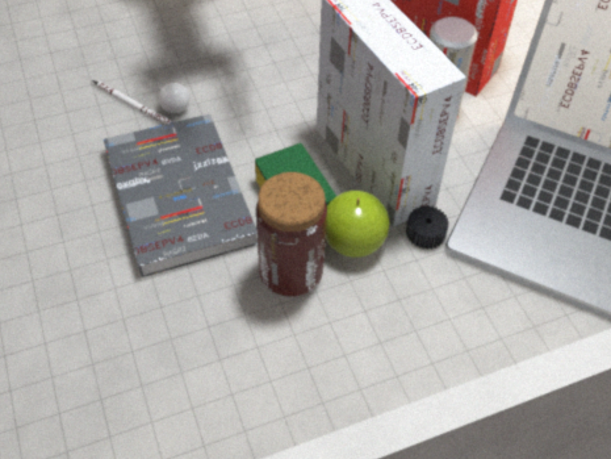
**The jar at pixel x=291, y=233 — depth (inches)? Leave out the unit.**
29.1

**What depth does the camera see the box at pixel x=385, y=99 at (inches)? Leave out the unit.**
30.6

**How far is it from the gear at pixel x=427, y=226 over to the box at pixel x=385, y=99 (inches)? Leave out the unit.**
6.2

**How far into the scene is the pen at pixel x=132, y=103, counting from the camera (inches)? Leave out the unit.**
38.7

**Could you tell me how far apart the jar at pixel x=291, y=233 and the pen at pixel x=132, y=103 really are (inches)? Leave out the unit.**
14.0

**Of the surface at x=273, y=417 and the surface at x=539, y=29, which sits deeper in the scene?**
surface at x=539, y=29

